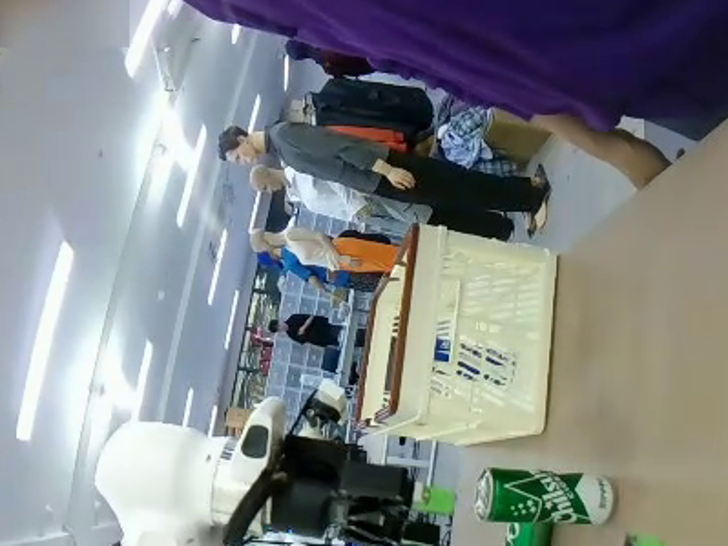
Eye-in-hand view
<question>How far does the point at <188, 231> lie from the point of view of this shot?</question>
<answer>5.617 metres</answer>
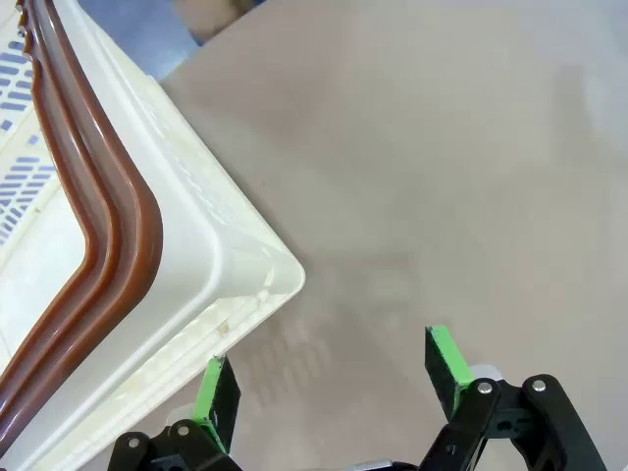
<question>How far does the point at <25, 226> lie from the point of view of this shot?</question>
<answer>0.300 metres</answer>
